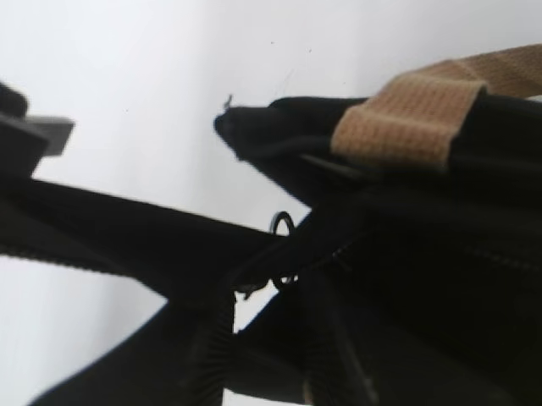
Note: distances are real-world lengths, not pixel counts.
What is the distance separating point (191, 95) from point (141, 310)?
201 mm

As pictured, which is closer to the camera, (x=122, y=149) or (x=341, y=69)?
(x=341, y=69)

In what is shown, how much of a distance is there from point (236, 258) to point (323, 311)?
2.7 centimetres

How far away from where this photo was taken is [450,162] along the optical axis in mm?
98

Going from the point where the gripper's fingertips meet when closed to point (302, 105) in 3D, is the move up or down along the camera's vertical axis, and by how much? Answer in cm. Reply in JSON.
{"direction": "up", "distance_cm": 5.0}

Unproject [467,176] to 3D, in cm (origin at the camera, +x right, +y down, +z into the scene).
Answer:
(4.7, -0.3, 10.0)

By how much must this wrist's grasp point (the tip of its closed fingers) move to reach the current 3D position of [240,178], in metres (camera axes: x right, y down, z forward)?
(-0.026, -0.033, 0.223)

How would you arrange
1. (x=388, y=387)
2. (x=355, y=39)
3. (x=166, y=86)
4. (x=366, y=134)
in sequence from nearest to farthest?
(x=388, y=387), (x=366, y=134), (x=355, y=39), (x=166, y=86)

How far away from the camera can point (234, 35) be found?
0.348 meters

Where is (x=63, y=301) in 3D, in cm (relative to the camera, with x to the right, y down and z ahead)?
(-21.3, 11.6, 42.7)

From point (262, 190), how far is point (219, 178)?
0.139ft

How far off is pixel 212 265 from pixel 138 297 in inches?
12.52

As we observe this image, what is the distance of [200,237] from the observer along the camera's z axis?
0.323 feet

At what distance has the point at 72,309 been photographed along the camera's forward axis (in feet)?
1.382

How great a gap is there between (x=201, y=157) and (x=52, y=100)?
0.200 meters

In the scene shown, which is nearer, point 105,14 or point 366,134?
point 366,134

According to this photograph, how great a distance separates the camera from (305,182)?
0.389 feet

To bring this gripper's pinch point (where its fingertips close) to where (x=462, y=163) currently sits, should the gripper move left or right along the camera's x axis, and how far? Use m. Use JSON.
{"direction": "right", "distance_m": 0.046}

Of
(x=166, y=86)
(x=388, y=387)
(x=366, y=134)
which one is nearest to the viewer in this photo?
(x=388, y=387)

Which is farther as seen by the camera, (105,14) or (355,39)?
(105,14)

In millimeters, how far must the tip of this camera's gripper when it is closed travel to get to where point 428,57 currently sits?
222

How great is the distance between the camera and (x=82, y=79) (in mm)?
423

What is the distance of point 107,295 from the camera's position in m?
0.401

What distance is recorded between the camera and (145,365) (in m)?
0.064

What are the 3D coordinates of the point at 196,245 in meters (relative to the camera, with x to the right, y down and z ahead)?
(-0.018, 0.014, 0.098)

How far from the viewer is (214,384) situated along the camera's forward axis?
0.074 metres

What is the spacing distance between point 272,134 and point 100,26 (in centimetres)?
37.1
